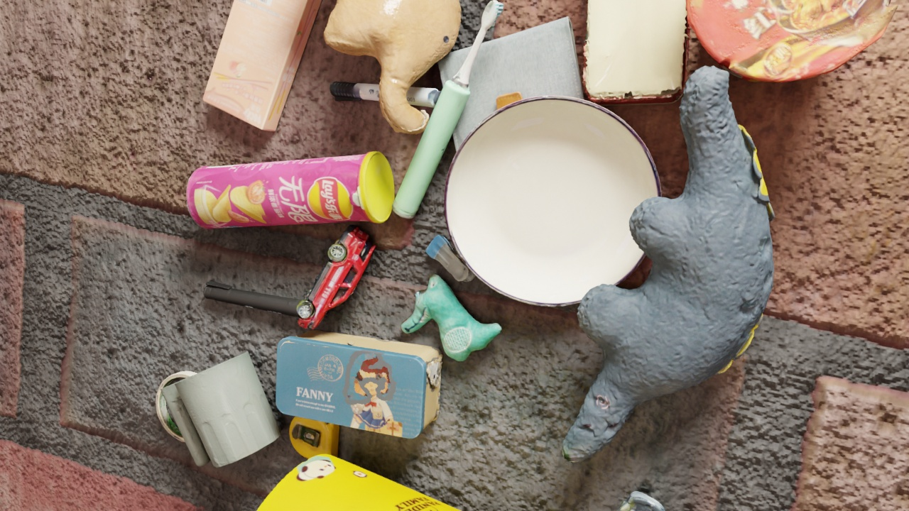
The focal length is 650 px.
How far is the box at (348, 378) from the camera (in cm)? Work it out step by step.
Edges: (276, 371), (440, 394)
Real span ≈ 17.4 cm
Span in pixels = √((440 - 276)² + (394 - 371)²) = 166 px
Distance from the camera = focal length × real span / span in pixels = 650 × 17.4 / 166 = 68.1 cm
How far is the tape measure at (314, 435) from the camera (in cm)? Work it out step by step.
Edges: (289, 436), (339, 436)
Real span ≈ 5.6 cm
Span in pixels = 339 - 289 = 50 px
Distance from the camera = focal length × real span / span in pixels = 650 × 5.6 / 50 = 72.8 cm
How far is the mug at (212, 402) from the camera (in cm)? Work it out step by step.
Edges: (202, 370), (239, 460)
Real span ≈ 10.9 cm
Span in pixels = √((239 - 202)² + (460 - 370)²) = 97 px
Distance from the camera = focal length × real span / span in pixels = 650 × 10.9 / 97 = 73.0 cm
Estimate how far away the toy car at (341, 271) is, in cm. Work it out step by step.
Edges: (360, 228), (310, 329)
Real span ≈ 11.8 cm
Span in pixels = √((360 - 310)² + (329 - 228)²) = 113 px
Distance from the camera = focal length × real span / span in pixels = 650 × 11.8 / 113 = 67.9 cm
